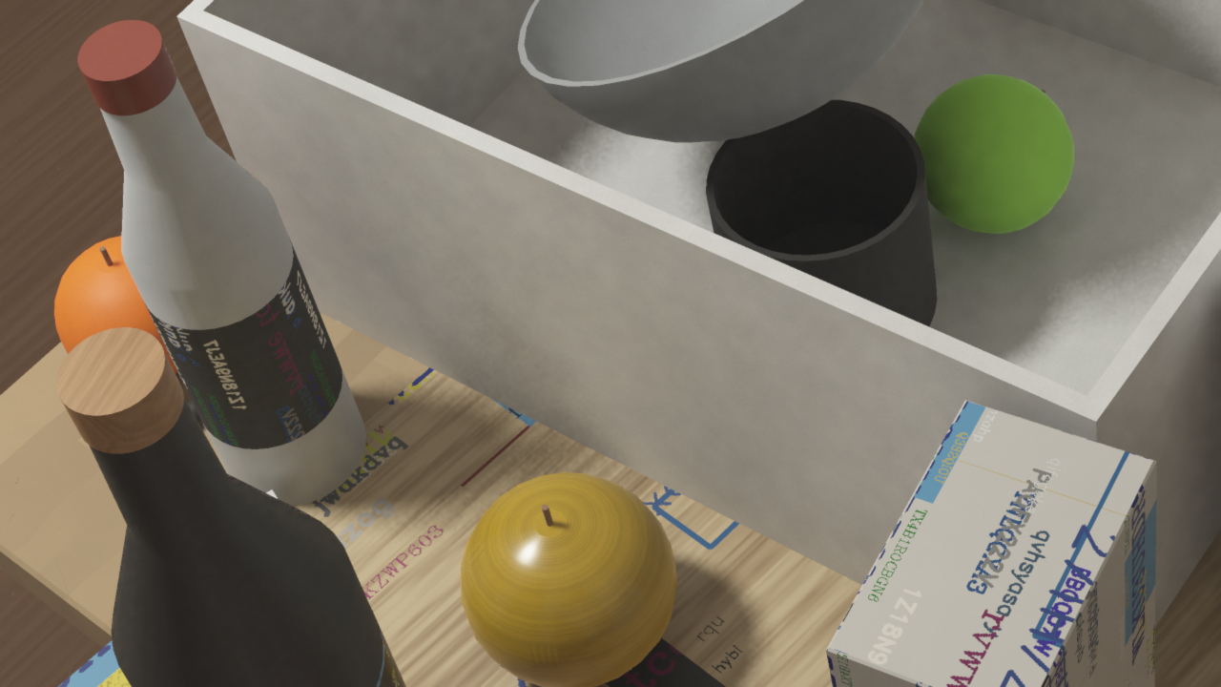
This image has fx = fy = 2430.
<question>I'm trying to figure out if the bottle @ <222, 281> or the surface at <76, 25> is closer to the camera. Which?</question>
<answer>The bottle @ <222, 281>, by the look of it.</answer>
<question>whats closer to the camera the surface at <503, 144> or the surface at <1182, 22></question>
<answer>Looks like the surface at <503, 144>.</answer>
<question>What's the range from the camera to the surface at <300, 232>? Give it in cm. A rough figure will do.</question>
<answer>Its depth is about 101 cm.</answer>
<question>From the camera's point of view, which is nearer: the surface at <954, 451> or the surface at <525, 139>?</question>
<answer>The surface at <954, 451> is the nearer one.</answer>
